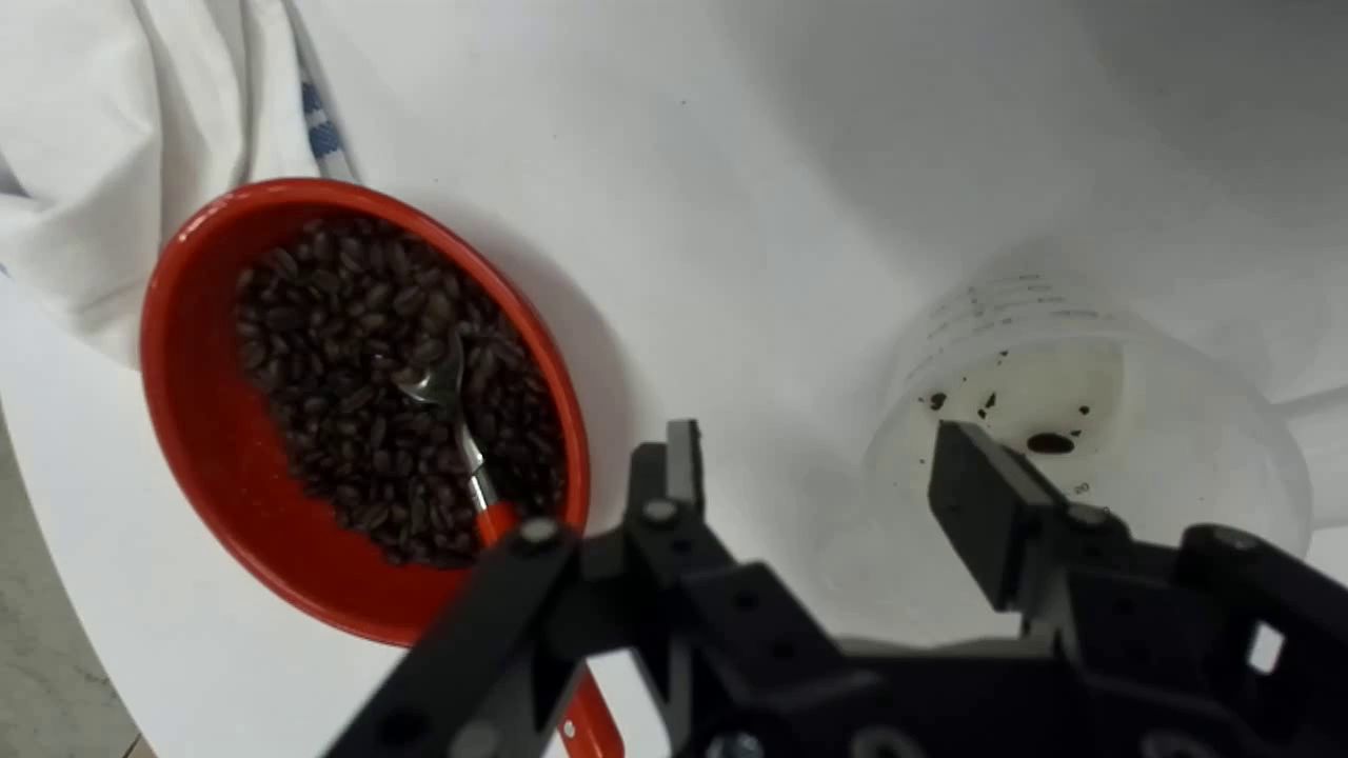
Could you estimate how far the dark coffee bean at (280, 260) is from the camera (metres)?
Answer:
0.259 meters.
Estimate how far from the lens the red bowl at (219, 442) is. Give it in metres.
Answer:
0.286 meters.
